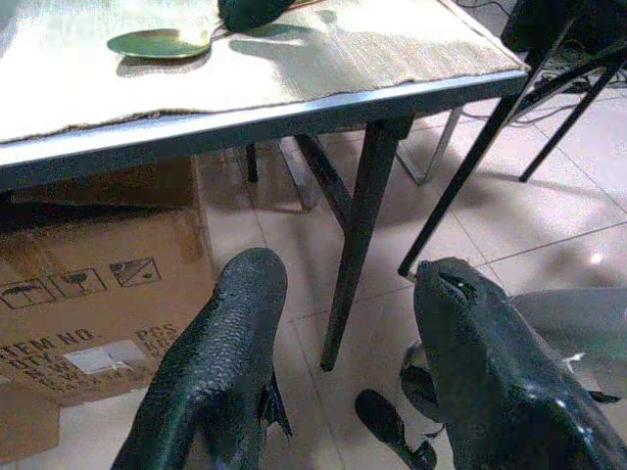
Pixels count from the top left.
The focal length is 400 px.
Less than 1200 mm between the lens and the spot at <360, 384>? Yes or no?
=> Yes.
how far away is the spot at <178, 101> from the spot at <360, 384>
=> Roughly 760 mm.
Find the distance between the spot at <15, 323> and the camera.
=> The depth is 487 mm.
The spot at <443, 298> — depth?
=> About 84 mm.
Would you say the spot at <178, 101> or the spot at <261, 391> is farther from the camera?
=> Probably the spot at <178, 101>.
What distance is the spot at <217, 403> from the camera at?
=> Maybe 58 mm.
